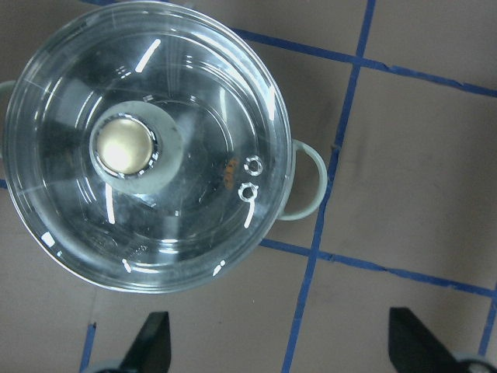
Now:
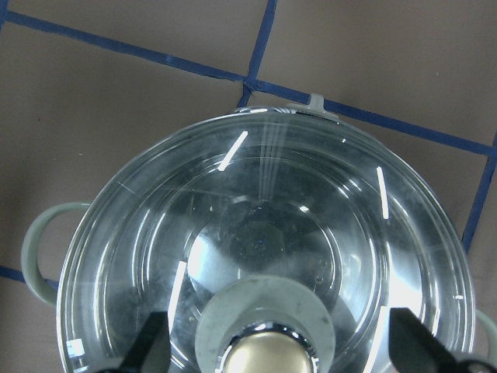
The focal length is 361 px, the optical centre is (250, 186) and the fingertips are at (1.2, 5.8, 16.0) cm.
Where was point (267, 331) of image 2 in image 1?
[127, 118]
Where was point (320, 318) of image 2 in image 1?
[171, 127]
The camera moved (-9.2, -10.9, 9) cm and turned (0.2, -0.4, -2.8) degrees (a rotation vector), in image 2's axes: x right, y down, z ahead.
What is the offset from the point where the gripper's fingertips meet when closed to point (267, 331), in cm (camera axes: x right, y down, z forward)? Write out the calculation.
In image 1: (127, 118)
Lens distortion: small
With the camera's turn undone = (127, 118) rotated by (-0.2, 0.4, 2.8) degrees = (133, 114)
Parallax in y = 114 − 331 = -217 px
Pixels from centre = 114 − 186 = -72 px
Depth = (focal length × move down − pixels from centre × move ahead) ÷ parallax = (361 × (-10.9) − (-72) × 9) ÷ (-217) = (-3934.9 − (-648)) ÷ (-217) = -3286.9 ÷ (-217) = 15.1 cm
Right of the camera = (x − centre x) × depth ÷ focal length = (267 − 250) × 15.1 ÷ 361 = 0.7 cm
Down from the camera = (y − centre y) × depth ÷ focal length = (331 − 186) × 15.1 ÷ 361 = 6.1 cm
From the fingertips = (right, down, depth) − fingertips = (0.7, 6.1, 15.1) − (1.2, 5.8, 16.0) = (-0.5, 0.3, -0.9) cm
Between the fingers? yes
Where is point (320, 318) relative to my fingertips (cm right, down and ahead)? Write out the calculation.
In image 1: (171, 127)
Lens distortion: small
With the camera's turn undone = (171, 127) rotated by (-0.2, 0.4, 2.8) degrees = (177, 125)
Parallax in y = 125 − 318 = -193 px
Pixels from centre = 125 − 186 = -61 px
Depth = (focal length × move down − pixels from centre × move ahead) ÷ parallax = (361 × (-10.9) − (-61) × 9) ÷ (-193) = (-3934.9 − (-549)) ÷ (-193) = -3385.9 ÷ (-193) = 17.5 cm
Right of the camera = (x − centre x) × depth ÷ focal length = (320 − 250) × 17.5 ÷ 361 = 3.4 cm
Down from the camera = (y − centre y) × depth ÷ focal length = (318 − 186) × 17.5 ÷ 361 = 6.4 cm
From the fingertips = (right, down, depth) − fingertips = (3.4, 6.4, 17.5) − (1.2, 5.8, 16.0) = (2.2, 0.6, 1.5) cm
Between the fingers? maybe
